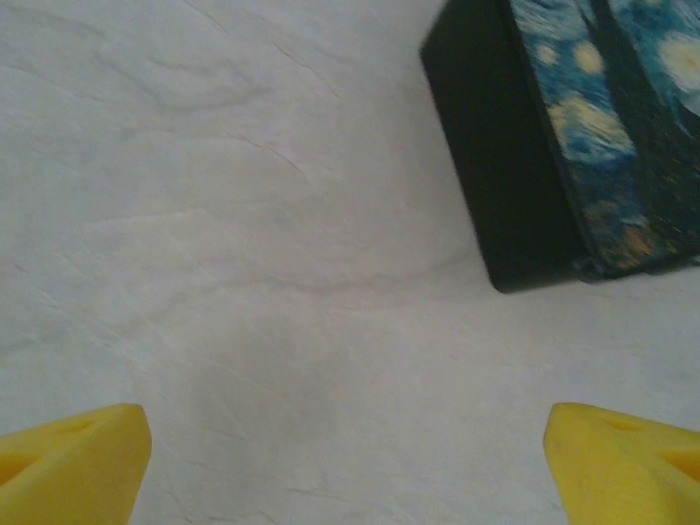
### what is distance of the spot at (620, 401) to the camera
In inches, please. Round it. Tell me briefly.
The spot at (620, 401) lies at roughly 10 inches from the camera.

### what is distance of the spot at (263, 352) to the camera
In inches, please. Round it. Tell me briefly.
The spot at (263, 352) lies at roughly 9 inches from the camera.

### what is distance of the spot at (607, 243) to the camera
In inches, please. Round it. Tell me briefly.
The spot at (607, 243) lies at roughly 7 inches from the camera.

### what is distance of the spot at (394, 288) to the camera
In inches, please. Round it. Tell me briefly.
The spot at (394, 288) lies at roughly 10 inches from the camera.

### what is distance of the spot at (389, 246) to the camera
In inches, please. Round it. Tell me briefly.
The spot at (389, 246) lies at roughly 10 inches from the camera.

